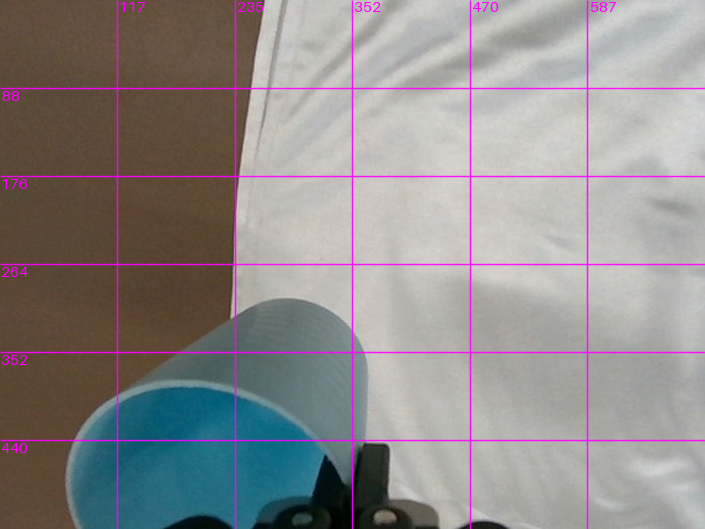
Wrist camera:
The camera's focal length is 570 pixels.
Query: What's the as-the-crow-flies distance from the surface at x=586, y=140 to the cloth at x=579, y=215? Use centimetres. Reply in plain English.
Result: Roughly 4.2 centimeters in a straight line.
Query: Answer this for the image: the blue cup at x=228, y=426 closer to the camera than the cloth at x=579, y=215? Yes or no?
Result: Yes.
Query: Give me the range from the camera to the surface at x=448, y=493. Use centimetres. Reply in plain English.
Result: Close to 37.2 centimeters.
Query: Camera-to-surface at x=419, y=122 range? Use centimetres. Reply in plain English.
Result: About 32.4 centimeters from the camera.
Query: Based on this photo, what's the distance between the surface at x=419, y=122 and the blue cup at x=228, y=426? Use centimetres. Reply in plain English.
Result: That's roughly 20.2 centimeters.
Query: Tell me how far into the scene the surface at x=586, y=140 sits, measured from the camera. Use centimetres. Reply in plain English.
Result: 30.6 centimeters, roughly.
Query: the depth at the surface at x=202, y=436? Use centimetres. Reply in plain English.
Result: Looks like 19.4 centimeters.
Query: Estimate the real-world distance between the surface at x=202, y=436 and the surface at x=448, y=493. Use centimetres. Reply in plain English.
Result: It comes to 23.3 centimeters.
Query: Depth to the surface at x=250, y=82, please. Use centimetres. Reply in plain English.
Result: The camera is 34.4 centimeters from the surface at x=250, y=82.
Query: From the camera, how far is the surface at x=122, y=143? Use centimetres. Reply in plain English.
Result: The depth is 37.0 centimeters.
